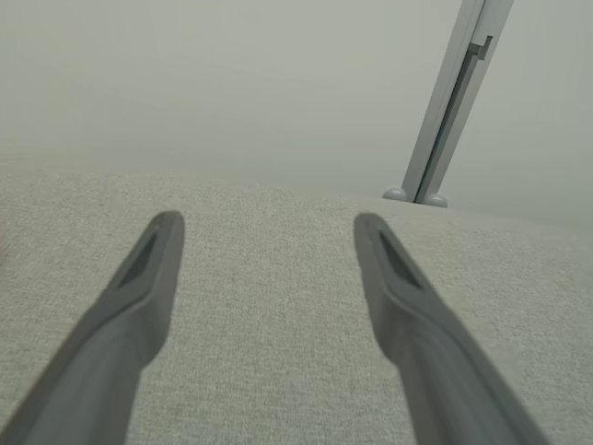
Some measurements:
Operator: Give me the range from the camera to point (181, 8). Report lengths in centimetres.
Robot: 62.4 cm.
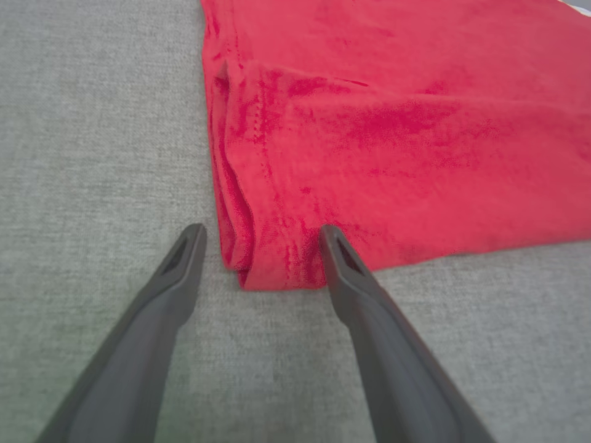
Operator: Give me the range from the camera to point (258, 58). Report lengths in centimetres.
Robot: 13.4 cm.
